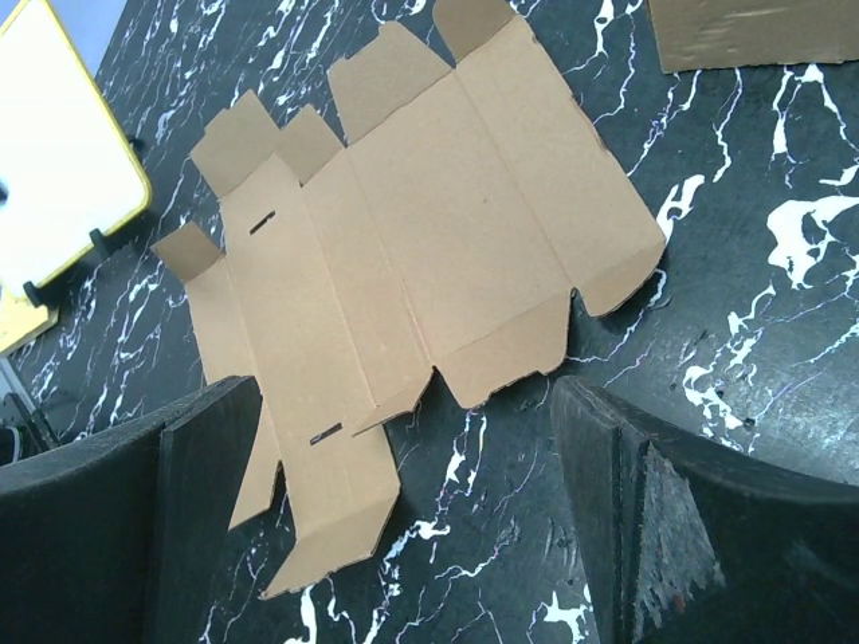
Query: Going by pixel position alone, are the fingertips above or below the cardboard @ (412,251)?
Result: below
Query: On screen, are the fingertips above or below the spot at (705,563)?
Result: above
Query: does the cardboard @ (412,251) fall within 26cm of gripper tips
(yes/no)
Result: yes
